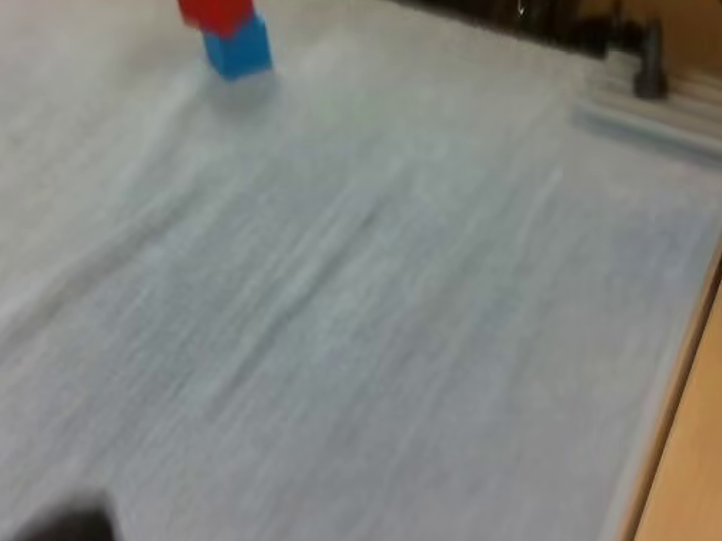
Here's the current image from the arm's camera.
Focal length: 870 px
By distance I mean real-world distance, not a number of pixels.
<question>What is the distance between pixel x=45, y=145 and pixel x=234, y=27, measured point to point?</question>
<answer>16cm.</answer>
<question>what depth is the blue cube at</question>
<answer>64cm.</answer>
